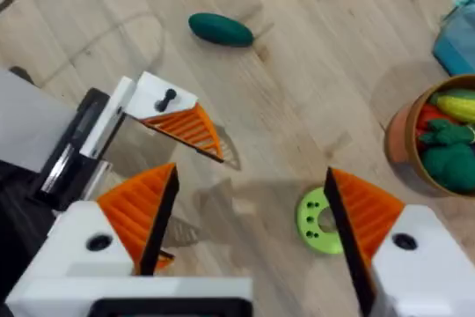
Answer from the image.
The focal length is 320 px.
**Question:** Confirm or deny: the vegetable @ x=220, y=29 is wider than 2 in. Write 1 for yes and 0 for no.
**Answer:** 0

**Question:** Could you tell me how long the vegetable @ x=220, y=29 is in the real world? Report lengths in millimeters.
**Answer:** 92 mm

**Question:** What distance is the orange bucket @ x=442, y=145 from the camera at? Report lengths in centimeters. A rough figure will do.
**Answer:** 37 cm

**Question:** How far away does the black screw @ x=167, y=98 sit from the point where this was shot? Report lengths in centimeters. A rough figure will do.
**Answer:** 27 cm

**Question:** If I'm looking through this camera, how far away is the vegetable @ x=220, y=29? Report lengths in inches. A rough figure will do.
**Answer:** 17 in

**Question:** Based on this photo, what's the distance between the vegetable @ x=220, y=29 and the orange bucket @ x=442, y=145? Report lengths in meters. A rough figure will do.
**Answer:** 0.31 m

